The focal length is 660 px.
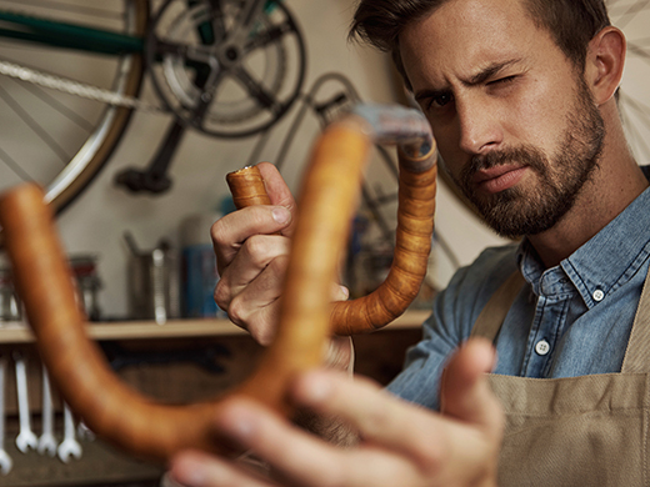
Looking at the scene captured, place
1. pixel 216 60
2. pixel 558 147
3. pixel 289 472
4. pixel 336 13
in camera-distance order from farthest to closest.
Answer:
1. pixel 336 13
2. pixel 216 60
3. pixel 558 147
4. pixel 289 472

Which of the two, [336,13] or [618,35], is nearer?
[618,35]

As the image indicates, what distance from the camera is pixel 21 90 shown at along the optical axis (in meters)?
1.52

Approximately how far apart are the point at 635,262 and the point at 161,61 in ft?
3.49

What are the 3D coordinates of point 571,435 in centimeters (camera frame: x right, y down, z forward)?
(28, 22, 74)

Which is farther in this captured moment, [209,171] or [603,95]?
[209,171]

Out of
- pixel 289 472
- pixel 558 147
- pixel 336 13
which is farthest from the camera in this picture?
pixel 336 13

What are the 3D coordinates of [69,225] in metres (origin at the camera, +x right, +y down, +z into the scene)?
(-0.58, -0.04, 1.50)

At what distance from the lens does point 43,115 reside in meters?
1.53

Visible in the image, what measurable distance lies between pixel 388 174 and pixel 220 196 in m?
0.50

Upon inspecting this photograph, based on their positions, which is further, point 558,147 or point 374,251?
point 374,251

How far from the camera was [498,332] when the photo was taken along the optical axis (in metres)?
0.96

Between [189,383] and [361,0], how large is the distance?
3.06 feet

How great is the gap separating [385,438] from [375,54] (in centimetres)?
171

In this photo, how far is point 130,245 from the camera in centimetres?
144

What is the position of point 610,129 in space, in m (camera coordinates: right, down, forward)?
(0.39, -0.16, 0.89)

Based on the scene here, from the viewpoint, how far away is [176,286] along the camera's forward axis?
141 cm

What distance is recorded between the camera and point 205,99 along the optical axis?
4.70 feet

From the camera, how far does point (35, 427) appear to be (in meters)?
1.44

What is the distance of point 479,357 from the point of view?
306 millimetres

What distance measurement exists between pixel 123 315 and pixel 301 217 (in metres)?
1.34

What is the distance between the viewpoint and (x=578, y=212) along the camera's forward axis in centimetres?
86

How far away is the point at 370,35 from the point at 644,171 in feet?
1.47
